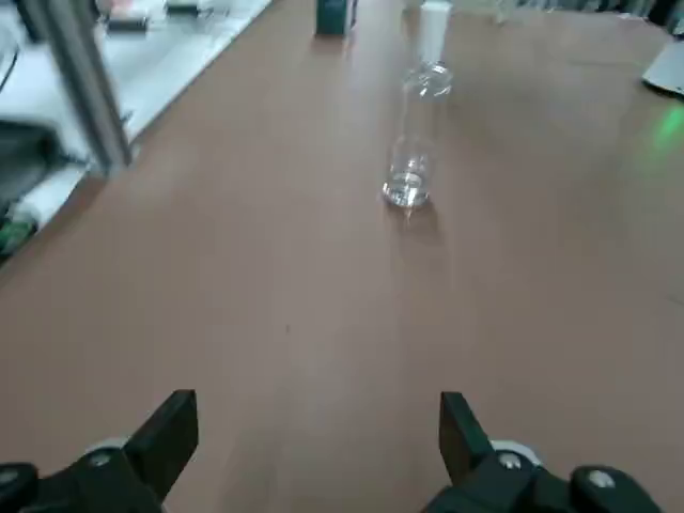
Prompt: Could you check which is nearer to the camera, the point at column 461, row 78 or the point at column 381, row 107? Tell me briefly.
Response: Pretty sure it's the point at column 381, row 107.

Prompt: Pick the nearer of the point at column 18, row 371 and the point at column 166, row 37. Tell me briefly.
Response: The point at column 18, row 371 is closer to the camera.

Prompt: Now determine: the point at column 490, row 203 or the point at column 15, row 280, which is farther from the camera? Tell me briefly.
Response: My answer is the point at column 490, row 203.

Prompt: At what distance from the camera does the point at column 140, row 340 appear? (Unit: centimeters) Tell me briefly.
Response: The camera is 35.9 centimeters from the point at column 140, row 340.

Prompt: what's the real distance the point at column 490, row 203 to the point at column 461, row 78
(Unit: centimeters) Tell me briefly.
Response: 41.5 centimeters

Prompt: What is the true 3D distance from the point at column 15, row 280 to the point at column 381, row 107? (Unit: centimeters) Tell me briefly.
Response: Around 56.8 centimeters, point to point.

